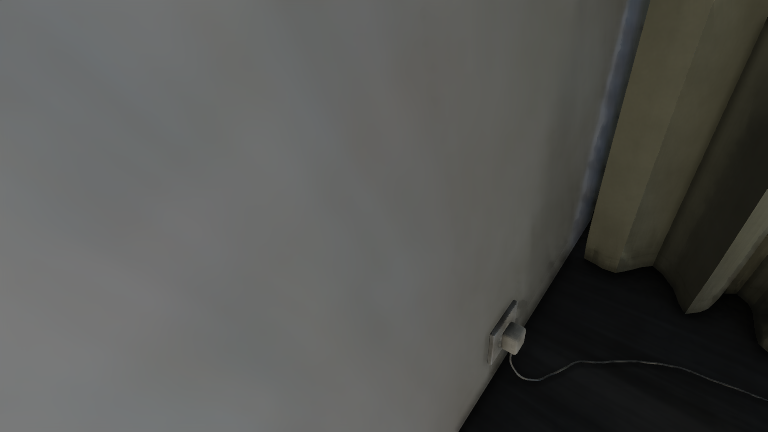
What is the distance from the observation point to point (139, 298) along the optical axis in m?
0.146

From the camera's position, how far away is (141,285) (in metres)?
0.145

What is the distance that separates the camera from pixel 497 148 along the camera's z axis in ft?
1.202

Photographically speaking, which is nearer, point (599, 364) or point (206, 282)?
point (206, 282)

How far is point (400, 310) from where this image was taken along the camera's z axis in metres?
0.322

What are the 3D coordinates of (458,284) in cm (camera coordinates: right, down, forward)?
(8.1, 7.4, 40.8)

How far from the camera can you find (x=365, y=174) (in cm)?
22.6

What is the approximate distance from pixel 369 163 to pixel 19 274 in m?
0.159

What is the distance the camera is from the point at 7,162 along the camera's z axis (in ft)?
0.344

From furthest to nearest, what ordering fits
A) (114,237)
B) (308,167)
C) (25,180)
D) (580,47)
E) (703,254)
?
(703,254) > (580,47) > (308,167) > (114,237) > (25,180)

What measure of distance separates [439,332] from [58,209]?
361 mm

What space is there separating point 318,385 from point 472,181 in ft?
0.702

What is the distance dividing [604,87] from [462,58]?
0.487 meters

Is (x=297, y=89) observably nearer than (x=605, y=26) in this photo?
Yes

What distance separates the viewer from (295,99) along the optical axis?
6.71 inches

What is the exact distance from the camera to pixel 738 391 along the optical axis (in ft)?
2.082

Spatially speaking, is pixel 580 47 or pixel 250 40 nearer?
pixel 250 40

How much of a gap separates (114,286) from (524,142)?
395 mm

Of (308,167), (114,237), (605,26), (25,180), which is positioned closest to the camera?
(25,180)

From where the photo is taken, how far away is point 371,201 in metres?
0.239

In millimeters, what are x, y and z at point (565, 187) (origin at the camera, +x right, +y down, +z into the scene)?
(313, -49, 651)

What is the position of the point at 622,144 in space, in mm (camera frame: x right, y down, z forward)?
(421, -126, 665)

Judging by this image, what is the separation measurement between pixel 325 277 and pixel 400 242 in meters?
0.075
